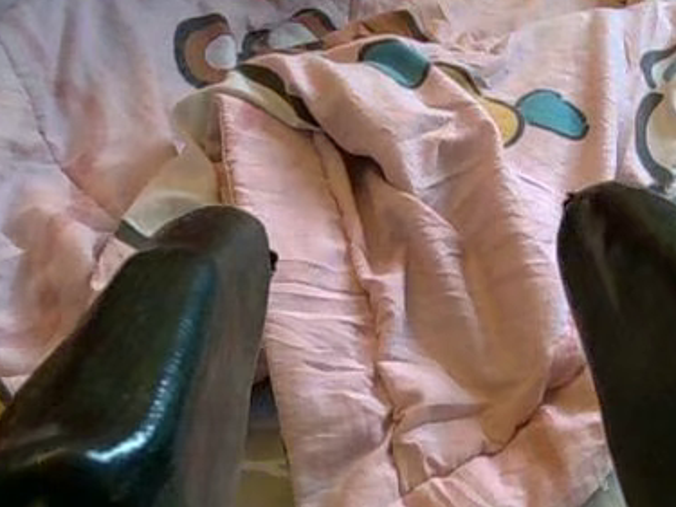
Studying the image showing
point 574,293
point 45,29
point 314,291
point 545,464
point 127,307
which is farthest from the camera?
point 45,29

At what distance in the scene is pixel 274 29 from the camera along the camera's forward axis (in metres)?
0.605

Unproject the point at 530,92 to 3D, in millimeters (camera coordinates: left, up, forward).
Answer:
(-121, 100, 455)

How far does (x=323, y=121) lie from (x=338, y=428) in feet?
0.540

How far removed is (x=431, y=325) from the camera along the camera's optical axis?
0.327 meters

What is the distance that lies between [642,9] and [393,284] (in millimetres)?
354

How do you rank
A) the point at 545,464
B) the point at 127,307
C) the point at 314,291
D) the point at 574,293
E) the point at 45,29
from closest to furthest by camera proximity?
the point at 127,307 < the point at 574,293 < the point at 545,464 < the point at 314,291 < the point at 45,29

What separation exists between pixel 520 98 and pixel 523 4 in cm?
20.2

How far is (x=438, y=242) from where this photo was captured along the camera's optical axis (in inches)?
13.42

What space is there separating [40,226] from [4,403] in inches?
4.02

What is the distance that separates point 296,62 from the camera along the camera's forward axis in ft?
1.312

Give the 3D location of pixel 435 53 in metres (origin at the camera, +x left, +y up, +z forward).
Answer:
(-0.061, 0.125, 0.464)

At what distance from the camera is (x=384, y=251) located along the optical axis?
0.346 metres

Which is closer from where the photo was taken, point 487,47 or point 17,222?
point 17,222

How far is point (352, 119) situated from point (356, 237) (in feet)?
0.206

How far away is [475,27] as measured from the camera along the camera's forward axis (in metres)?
0.568

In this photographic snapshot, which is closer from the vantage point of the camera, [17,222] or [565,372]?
[565,372]

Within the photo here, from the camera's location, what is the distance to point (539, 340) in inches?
12.20

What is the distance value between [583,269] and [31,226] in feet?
1.075

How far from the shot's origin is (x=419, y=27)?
57.0 cm

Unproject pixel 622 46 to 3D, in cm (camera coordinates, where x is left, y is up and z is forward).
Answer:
(-19.7, 14.3, 49.7)

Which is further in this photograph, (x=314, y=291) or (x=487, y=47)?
(x=487, y=47)

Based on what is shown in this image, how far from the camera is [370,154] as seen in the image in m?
0.367
